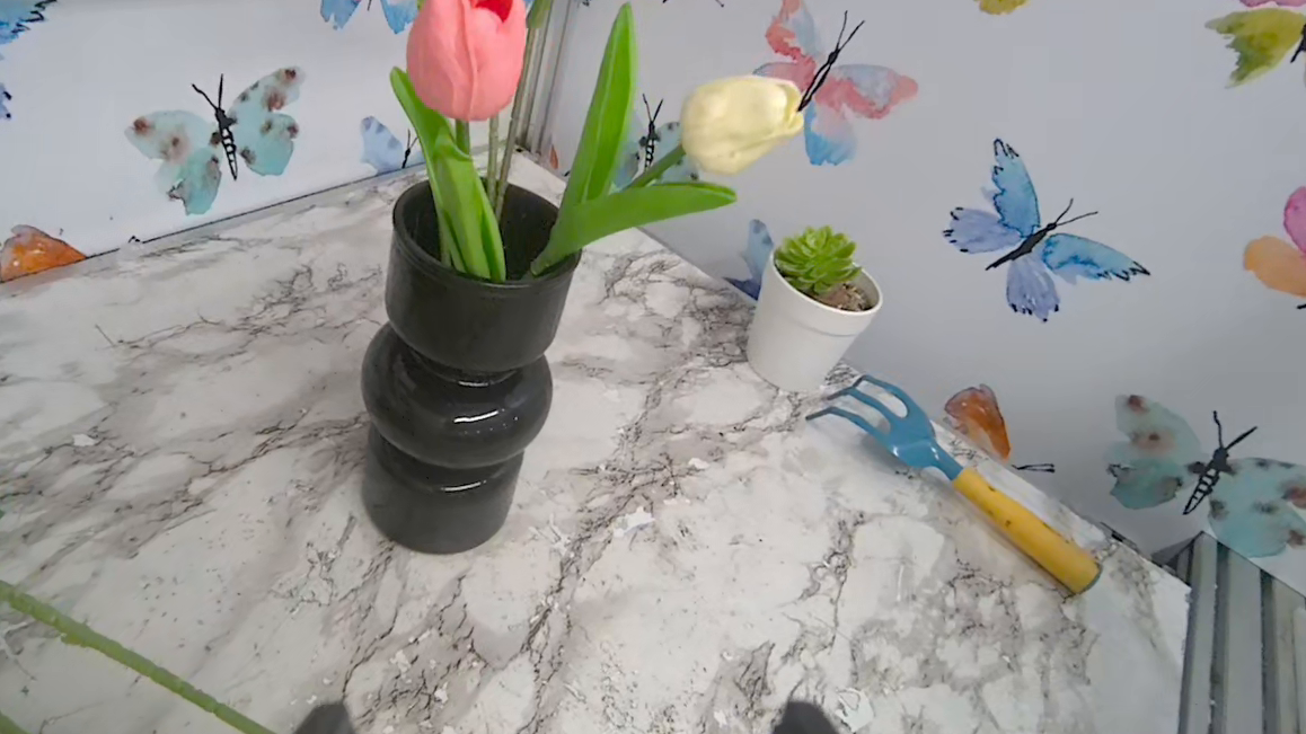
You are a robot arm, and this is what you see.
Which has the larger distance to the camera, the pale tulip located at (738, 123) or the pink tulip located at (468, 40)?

The pale tulip.

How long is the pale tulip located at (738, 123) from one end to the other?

~4 cm.

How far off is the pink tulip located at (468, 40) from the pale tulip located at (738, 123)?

~10 cm.

